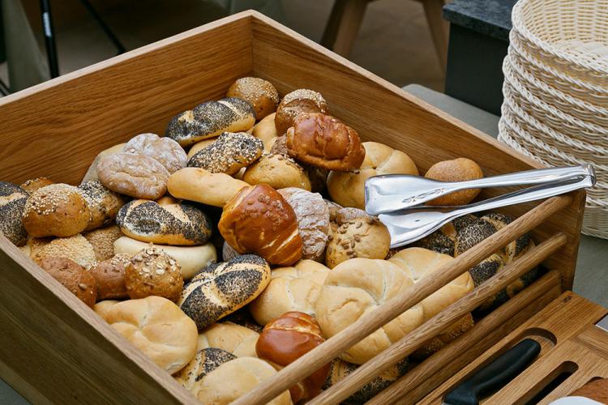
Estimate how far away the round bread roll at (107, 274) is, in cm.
126.1
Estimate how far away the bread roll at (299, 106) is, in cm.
147.7
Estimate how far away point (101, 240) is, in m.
1.344
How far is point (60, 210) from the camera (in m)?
1.302
